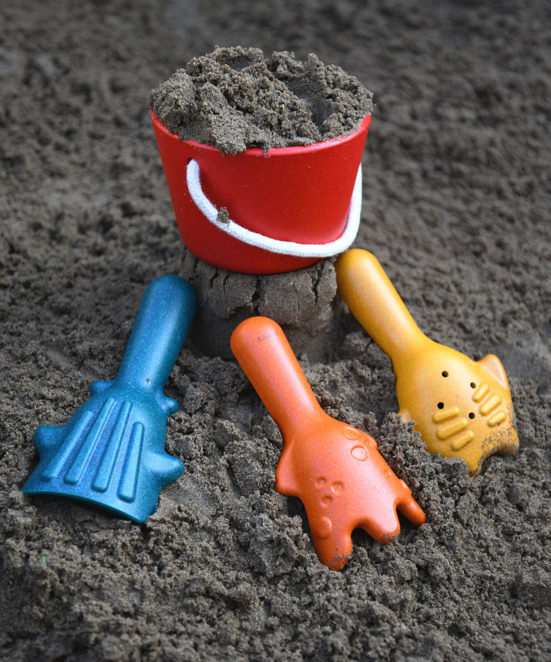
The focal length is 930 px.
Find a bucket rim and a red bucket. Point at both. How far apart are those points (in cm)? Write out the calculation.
Bucket rim: at (272, 150), depth ≈ 53.6 cm
Red bucket: at (264, 201), depth ≈ 55.7 cm
Gap in the image plane ≈ 2.7 cm
Depth gap = 55.7 − 53.6 = 2.1 cm
Total distance = √(gap in the image plane² + depth gap²) = √(2.7² + 2.1²) = 3.4 cm
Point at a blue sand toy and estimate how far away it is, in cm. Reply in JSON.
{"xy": [123, 418], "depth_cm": 54.7}
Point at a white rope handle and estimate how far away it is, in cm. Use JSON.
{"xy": [278, 242], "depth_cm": 57.0}
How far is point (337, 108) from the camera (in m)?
0.561
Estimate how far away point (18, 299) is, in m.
0.668
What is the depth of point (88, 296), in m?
0.674
